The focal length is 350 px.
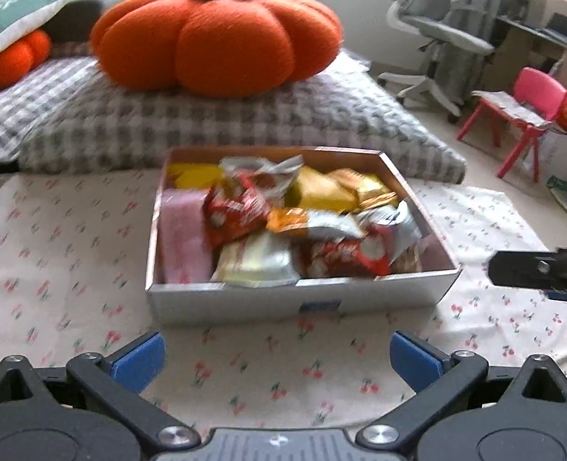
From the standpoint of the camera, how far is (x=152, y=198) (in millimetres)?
363

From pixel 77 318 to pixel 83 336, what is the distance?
0.061 ft

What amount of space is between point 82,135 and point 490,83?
2.35 metres

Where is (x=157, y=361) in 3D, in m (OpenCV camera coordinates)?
(-0.049, 0.050, 0.121)

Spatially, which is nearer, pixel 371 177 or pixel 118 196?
pixel 118 196

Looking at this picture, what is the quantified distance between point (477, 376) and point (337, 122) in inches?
16.02

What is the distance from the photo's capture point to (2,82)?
1.472ft

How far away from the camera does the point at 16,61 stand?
0.46 meters

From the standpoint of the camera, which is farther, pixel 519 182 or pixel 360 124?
pixel 519 182

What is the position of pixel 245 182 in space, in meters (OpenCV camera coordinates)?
(-0.033, -0.041, 0.296)

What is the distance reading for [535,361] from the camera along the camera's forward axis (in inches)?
2.95

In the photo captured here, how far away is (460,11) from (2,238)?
2391 millimetres

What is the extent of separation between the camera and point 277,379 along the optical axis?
23.2 cm

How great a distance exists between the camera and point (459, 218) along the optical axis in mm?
417

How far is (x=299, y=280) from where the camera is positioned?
0.796ft

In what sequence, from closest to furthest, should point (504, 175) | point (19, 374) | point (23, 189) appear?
point (19, 374)
point (23, 189)
point (504, 175)

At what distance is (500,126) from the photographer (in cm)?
158.9

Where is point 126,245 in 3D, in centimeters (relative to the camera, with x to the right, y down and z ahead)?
(-15.1, 1.3, 30.9)

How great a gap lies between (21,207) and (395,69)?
236.4cm

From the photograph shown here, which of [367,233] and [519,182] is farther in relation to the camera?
[519,182]

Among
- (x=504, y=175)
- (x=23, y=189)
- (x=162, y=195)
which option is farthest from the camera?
(x=504, y=175)

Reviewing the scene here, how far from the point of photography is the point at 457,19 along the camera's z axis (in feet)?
5.52

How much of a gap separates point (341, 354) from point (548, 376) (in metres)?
0.19
